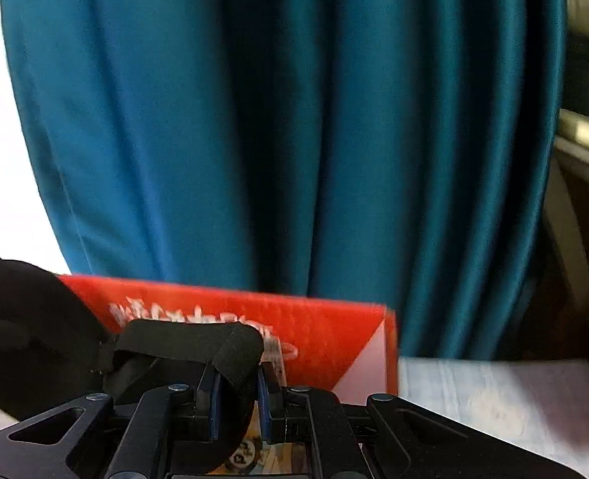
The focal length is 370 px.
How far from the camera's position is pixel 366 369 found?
9.15 inches

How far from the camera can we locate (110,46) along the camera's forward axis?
273 millimetres

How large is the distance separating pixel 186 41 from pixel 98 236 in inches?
9.62

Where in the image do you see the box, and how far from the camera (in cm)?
(333, 333), 24.6 cm

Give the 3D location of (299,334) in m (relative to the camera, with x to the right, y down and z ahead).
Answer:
(0.004, 0.065, 0.251)

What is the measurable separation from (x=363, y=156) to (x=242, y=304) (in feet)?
0.591

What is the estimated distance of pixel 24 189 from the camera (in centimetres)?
58.2

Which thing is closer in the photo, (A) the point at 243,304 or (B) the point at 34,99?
(A) the point at 243,304

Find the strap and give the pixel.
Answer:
(206, 339)

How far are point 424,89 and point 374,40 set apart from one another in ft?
0.214

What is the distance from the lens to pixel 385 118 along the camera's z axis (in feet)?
1.046

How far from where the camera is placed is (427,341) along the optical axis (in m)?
0.425

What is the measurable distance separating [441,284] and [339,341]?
20.6 centimetres

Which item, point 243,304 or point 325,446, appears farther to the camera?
point 243,304

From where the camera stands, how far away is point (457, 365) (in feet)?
1.212

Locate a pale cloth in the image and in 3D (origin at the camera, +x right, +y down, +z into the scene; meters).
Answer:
(483, 399), at (0.196, 0.152, 0.319)

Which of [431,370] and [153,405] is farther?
[431,370]

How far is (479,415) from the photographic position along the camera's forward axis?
301mm

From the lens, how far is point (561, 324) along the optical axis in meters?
0.470

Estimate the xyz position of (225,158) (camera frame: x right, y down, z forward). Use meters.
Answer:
(-0.061, -0.075, 0.335)
